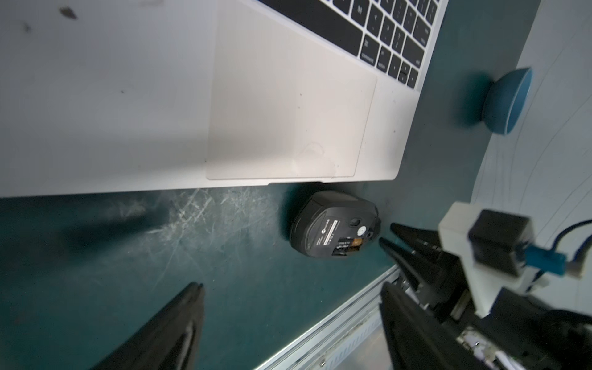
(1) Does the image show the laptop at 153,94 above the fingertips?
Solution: yes
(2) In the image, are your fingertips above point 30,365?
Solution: yes
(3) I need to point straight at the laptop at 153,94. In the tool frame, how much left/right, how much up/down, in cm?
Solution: 6.3 to the left, then 7.8 up
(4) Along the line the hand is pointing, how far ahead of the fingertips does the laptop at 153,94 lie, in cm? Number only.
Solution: 3.6
